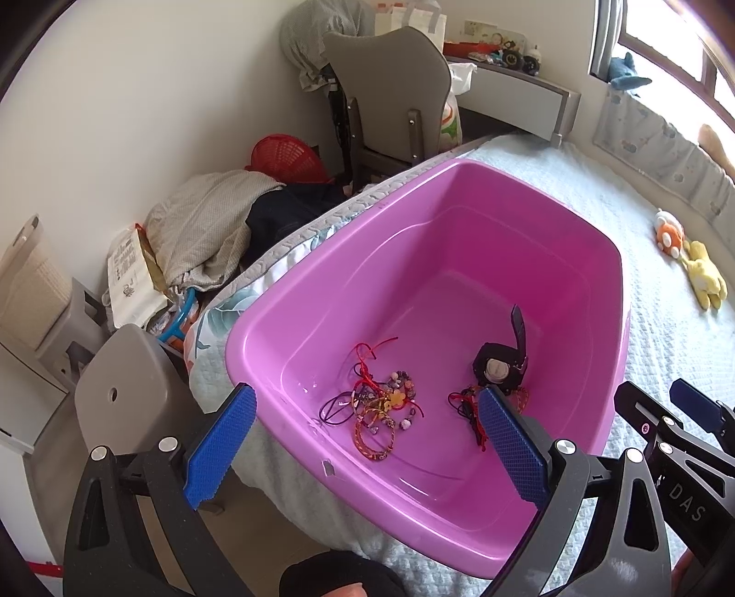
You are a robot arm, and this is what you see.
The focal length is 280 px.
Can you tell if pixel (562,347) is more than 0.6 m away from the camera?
no
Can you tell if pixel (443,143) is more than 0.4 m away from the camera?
yes
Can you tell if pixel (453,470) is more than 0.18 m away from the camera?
yes
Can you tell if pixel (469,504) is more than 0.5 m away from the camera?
no
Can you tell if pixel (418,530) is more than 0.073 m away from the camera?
yes
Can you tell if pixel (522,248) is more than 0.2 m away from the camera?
yes
